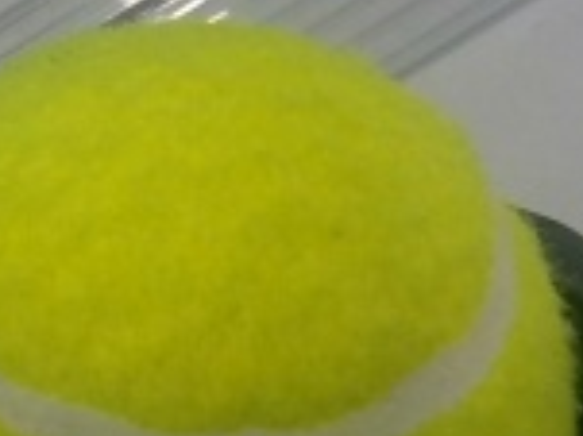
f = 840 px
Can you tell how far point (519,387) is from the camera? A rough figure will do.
Depth: 7 cm.
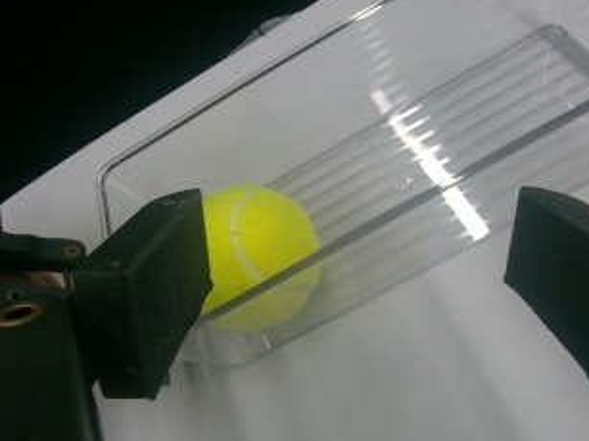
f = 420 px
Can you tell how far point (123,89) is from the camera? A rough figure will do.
Depth: 121 cm.
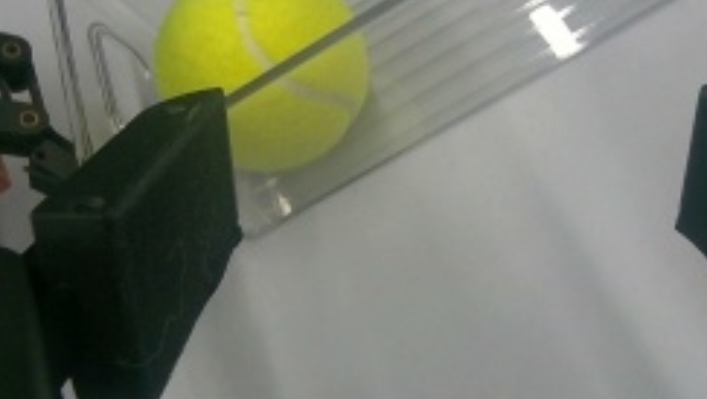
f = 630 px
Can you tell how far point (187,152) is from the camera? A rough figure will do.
Depth: 9 cm.
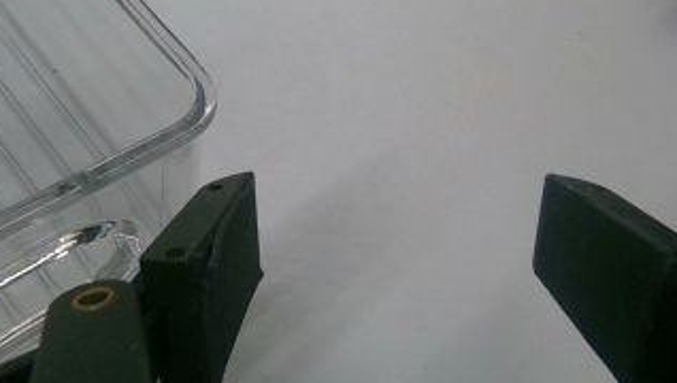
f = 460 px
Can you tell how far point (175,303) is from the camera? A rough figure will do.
Depth: 7 cm.
